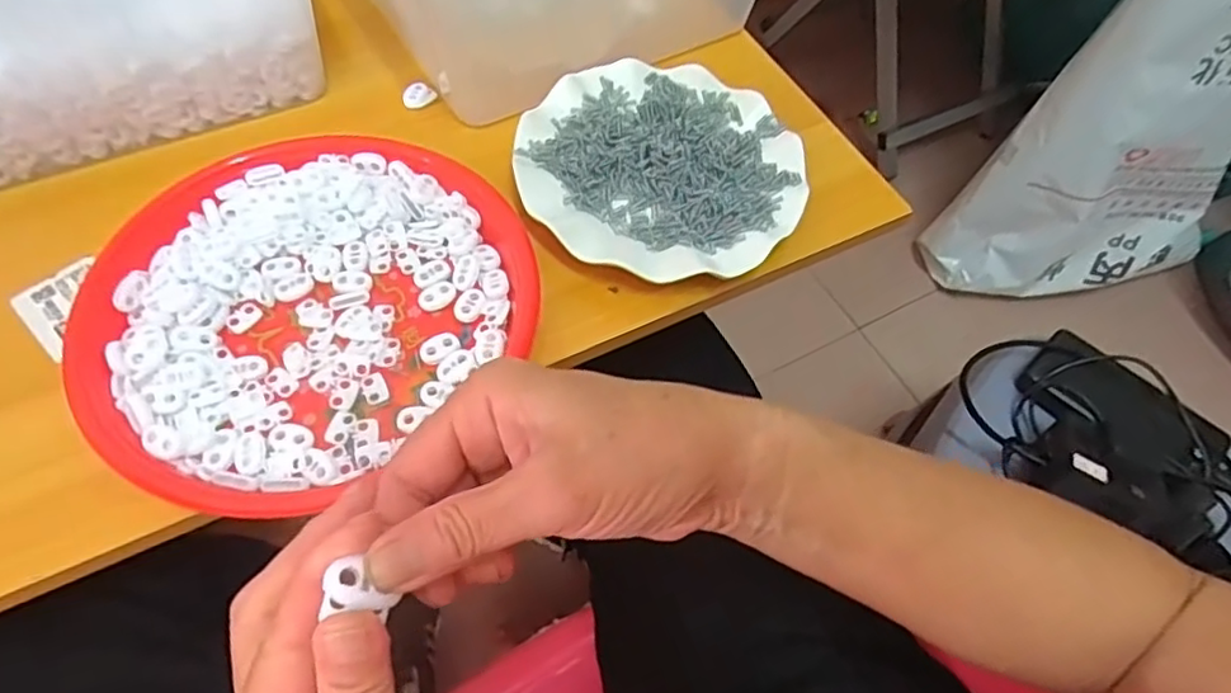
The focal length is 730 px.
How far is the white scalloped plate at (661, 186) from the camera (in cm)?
47.2
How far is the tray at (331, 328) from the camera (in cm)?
41.5
